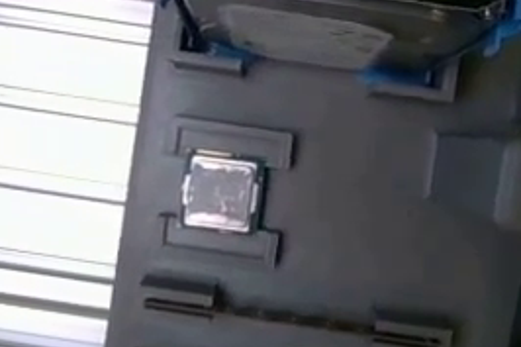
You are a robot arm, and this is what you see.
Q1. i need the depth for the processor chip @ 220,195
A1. Around 359mm.

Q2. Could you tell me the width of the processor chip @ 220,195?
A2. Around 36mm.

